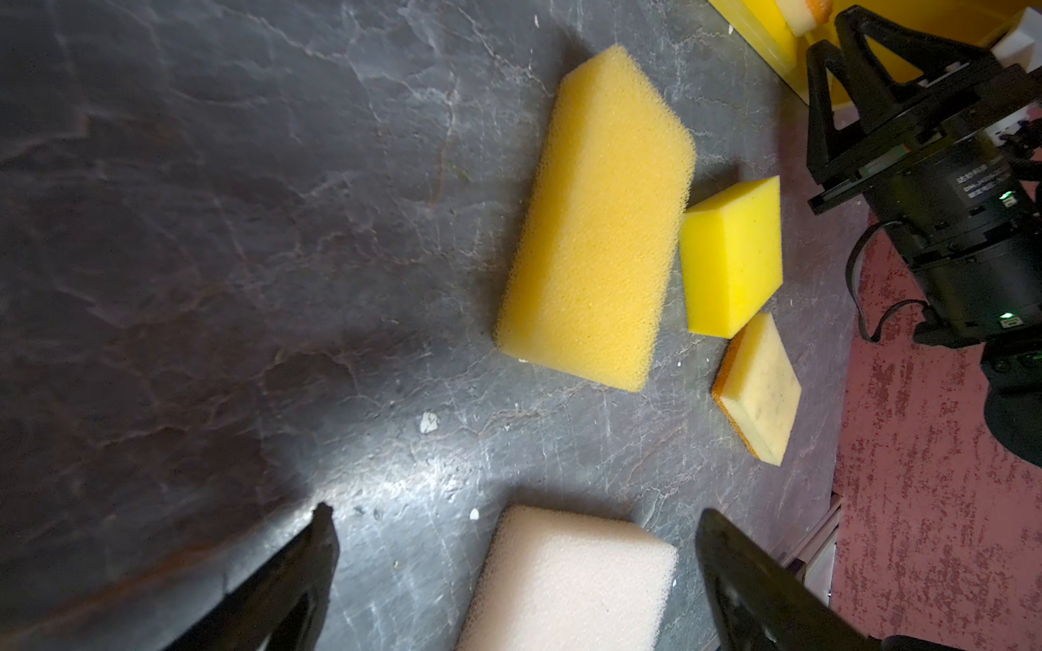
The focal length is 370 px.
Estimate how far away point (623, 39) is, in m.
0.172
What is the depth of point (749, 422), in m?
0.266
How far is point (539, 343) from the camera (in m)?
0.128
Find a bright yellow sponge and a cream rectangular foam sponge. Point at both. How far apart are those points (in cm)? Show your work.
Bright yellow sponge: pixel (580, 310), depth ≈ 13.4 cm
Cream rectangular foam sponge: pixel (573, 584), depth ≈ 14.8 cm
Difference across the image ≈ 10.3 cm
Depth difference = 14.8 - 13.4 = 1.4 cm
Distance = √(difference across the image² + depth difference²) = √(10.3² + 1.4²) = 10.4 cm
